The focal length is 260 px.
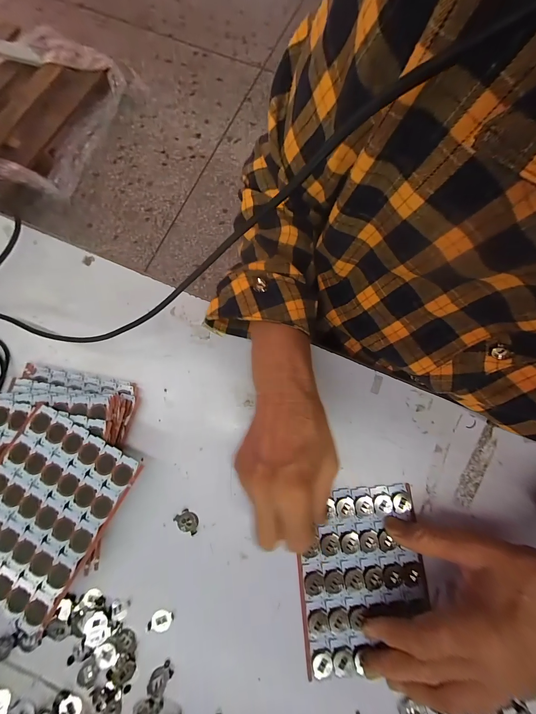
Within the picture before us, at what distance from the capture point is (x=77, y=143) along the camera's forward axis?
1216mm

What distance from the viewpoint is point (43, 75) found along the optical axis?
1.200 m

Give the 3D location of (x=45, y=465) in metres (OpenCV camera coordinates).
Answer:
(-0.199, 0.097, 0.235)

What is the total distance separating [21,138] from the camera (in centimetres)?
114.2

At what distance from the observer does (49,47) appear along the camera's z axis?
121.1 centimetres

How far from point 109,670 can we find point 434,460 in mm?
347

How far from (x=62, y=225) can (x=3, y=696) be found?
143.6cm

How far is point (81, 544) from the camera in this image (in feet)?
0.732

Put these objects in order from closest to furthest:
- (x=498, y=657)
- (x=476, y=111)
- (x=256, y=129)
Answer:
(x=476, y=111), (x=498, y=657), (x=256, y=129)

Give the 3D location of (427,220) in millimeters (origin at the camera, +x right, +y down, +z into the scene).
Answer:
(97, -83, 161)

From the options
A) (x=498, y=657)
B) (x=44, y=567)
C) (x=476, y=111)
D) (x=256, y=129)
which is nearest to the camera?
(x=476, y=111)

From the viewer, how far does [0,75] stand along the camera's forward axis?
46.96 inches

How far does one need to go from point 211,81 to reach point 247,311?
1.784 metres

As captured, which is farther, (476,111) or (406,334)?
(406,334)

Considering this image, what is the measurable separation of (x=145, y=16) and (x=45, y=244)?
6.782 ft

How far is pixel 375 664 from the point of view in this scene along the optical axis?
217 millimetres

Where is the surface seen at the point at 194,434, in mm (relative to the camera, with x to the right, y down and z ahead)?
(-74, 78, 267)

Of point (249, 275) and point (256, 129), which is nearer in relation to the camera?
point (249, 275)

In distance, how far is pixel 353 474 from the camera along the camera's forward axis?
0.259 meters

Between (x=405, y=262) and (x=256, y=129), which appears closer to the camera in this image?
(x=405, y=262)

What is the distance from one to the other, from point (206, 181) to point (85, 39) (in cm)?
101.7

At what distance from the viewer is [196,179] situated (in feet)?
4.035

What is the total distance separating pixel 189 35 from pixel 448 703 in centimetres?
237.1
